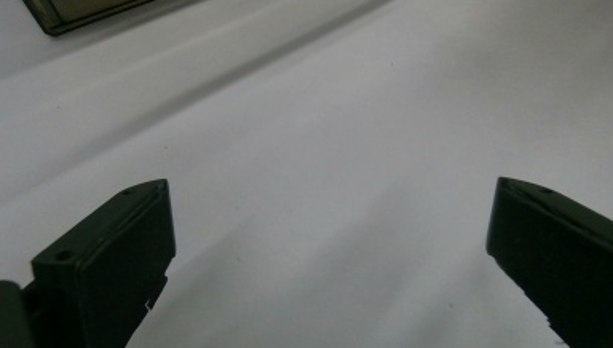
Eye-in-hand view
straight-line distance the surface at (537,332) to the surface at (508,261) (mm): 48
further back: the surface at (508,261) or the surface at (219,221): surface at (219,221)
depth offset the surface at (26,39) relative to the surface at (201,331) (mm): 66
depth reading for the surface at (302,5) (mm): 205
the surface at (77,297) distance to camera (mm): 55
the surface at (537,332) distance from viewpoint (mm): 113
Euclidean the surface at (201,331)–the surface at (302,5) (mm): 182
